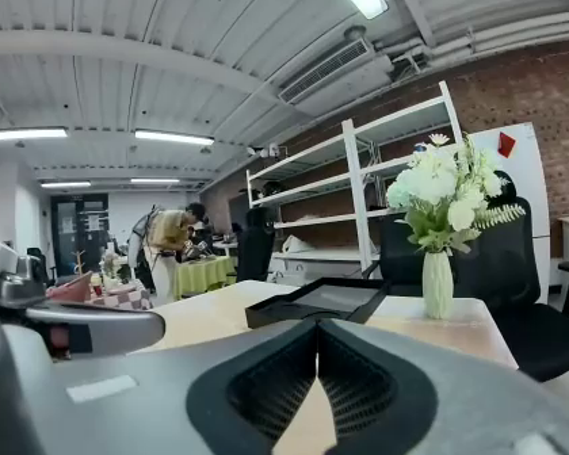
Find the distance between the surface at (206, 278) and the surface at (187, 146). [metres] 3.196 m.
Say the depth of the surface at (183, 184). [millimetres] 5329 mm.
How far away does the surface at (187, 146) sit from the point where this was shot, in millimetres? 3983 mm.
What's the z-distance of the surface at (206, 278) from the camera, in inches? 77.9 in.
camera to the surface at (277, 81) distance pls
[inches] 92.7 in.
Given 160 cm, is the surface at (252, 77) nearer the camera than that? No.
